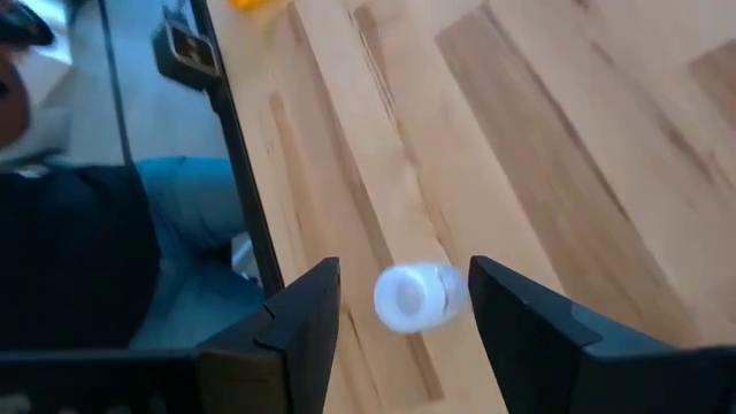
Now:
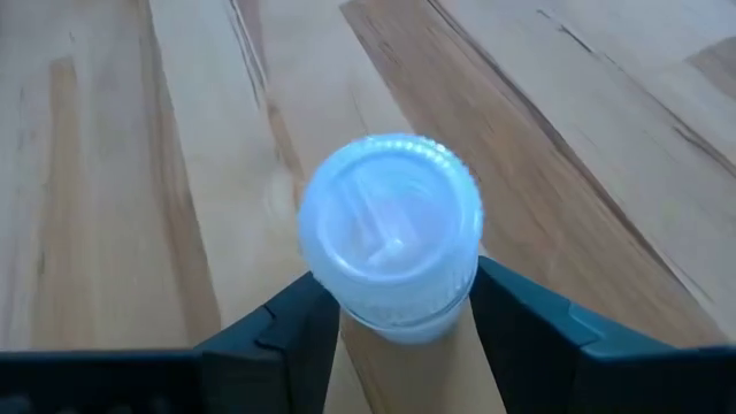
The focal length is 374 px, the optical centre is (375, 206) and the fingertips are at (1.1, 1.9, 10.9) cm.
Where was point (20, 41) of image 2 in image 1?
[247, 82]
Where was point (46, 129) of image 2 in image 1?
[278, 142]
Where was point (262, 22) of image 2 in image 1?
[384, 56]
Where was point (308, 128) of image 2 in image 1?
[421, 135]
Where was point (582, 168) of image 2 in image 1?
[590, 159]
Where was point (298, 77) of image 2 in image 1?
[411, 97]
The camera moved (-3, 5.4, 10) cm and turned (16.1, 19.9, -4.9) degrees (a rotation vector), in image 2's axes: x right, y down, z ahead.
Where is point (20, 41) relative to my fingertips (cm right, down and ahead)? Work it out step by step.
In image 1: (247, 82)
Lens distortion: small
Corrected for the turn = (247, 82) rotated by (-16.1, -19.9, 4.9) degrees = (98, 162)
Parallax in y = 162 − 41 = 121 px
Pixels from centre = 162 − 206 = -44 px
Depth = (focal length × move down − pixels from centre × move ahead) / parallax = (374 × 5.4 − (-44) × 10) / 121 = (2019.6 − (-440)) / 121 = 2459.6 / 121 = 20.3 cm
Right of the camera ≈ -19.5 cm
Down from the camera ≈ -9.0 cm
From the fingertips = (right, down, depth) − fingertips = (-19.5, -9.0, 20.3) − (1.1, 1.9, 10.9) = (-20.6, -10.9, 9.4) cm
Between the fingers? no
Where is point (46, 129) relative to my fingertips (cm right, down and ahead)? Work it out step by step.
In image 1: (278, 142)
Lens distortion: small
Corrected for the turn = (278, 142) rotated by (-16.1, -19.9, 4.9) degrees = (123, 231)
Parallax in y = 231 − 129 = 102 px
Pixels from centre = 231 − 206 = 25 px
Depth = (focal length × move down − pixels from centre × move ahead) / parallax = (374 × 5.4 − 25 × 10) / 102 = (2019.6 − 250) / 102 = 1769.6 / 102 = 17.3 cm
Right of the camera ≈ -15.4 cm
Down from the camera ≈ -3.7 cm
From the fingertips = (right, down, depth) − fingertips = (-15.4, -3.7, 17.3) − (1.1, 1.9, 10.9) = (-16.5, -5.6, 6.4) cm
Between the fingers? no
